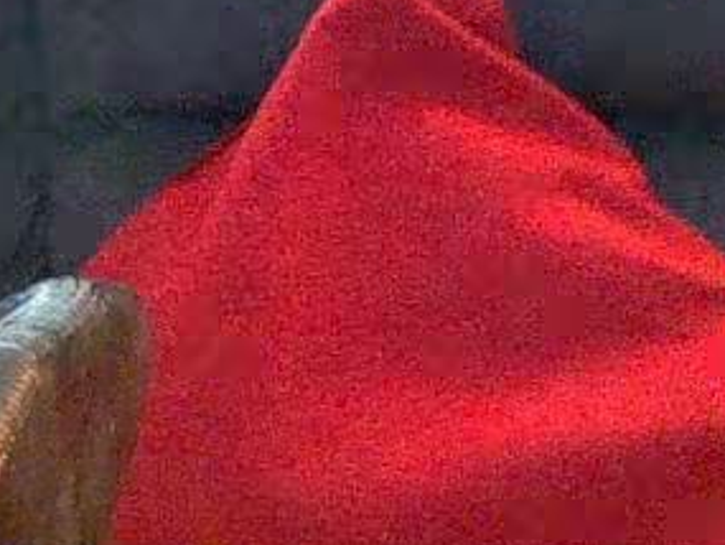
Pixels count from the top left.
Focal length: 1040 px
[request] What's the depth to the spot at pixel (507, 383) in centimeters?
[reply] 41.1 centimeters
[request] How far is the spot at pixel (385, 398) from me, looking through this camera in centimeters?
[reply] 41.5 centimeters
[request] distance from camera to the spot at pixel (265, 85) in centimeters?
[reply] 51.4 centimeters
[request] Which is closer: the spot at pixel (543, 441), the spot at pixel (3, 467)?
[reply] the spot at pixel (3, 467)
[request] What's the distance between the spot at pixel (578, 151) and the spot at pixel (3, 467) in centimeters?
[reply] 41.0 centimeters
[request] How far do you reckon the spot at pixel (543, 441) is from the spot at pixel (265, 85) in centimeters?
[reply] 22.9 centimeters
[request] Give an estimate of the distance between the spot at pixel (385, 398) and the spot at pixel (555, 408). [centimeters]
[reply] 6.8 centimeters
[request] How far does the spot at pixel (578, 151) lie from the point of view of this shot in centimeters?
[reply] 45.3 centimeters
